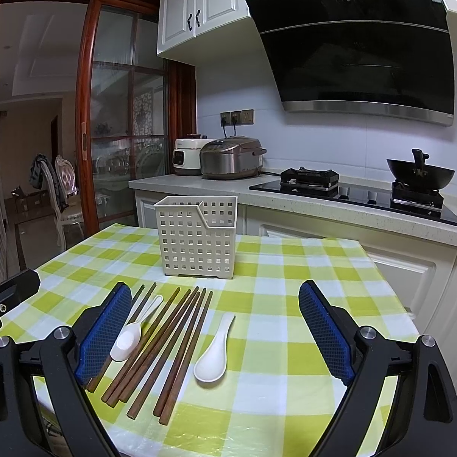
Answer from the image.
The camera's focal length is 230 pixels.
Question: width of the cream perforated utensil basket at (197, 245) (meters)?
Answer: 0.146 meters

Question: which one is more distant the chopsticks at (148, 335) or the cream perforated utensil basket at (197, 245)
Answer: the cream perforated utensil basket

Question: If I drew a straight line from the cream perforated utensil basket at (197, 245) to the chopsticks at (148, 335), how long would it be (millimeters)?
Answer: 191 millimeters

